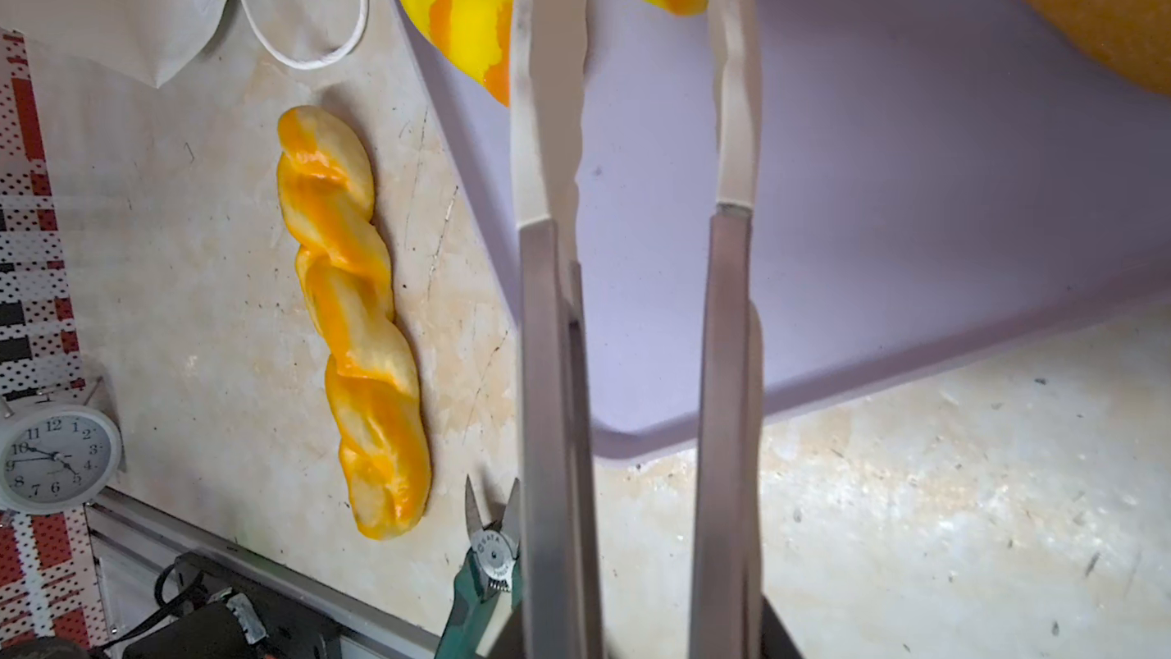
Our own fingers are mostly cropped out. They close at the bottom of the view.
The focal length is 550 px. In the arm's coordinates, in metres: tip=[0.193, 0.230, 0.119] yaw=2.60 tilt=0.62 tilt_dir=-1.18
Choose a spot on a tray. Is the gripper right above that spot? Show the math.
Tray: at (993, 198)
Spot straight below the gripper: (788, 443)
Error right in the picture ≈ 0.054 m
Error up in the picture ≈ 0.075 m
Picture right, in the arm's axes = (cos(yaw), sin(yaw)) = (cos(2.60), sin(2.60)) = (-0.857, 0.516)
Picture up, in the arm's axes = (-sin(yaw), cos(yaw)) = (-0.516, -0.857)
Move = error right × picture right + error up × picture up = 0.054 × (-0.857, 0.516) + 0.075 × (-0.516, -0.857) = (-0.085, -0.036) m
New position = tip + move = (0.193, 0.230) + (-0.085, -0.036) = (0.108, 0.194) m
Distance to move = √((-0.085)² + (-0.036)²) = 0.092 m
Lined up (within 0.02 m)? 0.092 ≥ 0.02, so no
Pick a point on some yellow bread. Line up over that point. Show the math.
Yellow bread: at (325, 171)
Spot straight below the gripper: (788, 443)
Error right in the picture ≈ -0.211 m
Error up in the picture ≈ 0.097 m
Picture right, in the arm's axes = (cos(yaw), sin(yaw)) = (cos(2.60), sin(2.60)) = (-0.857, 0.516)
Picture up, in the arm's axes = (-sin(yaw), cos(yaw)) = (-0.516, -0.857)
Move = error right × picture right + error up × picture up = -0.211 × (-0.857, 0.516) + 0.097 × (-0.516, -0.857) = (0.131, -0.192) m
New position = tip + move = (0.193, 0.230) + (0.131, -0.192) = (0.324, 0.038) m
Distance to move = √(0.131² + (-0.192)²) = 0.232 m
Lined up before moving (within 0.02 m)? 0.232 ≥ 0.02, so no
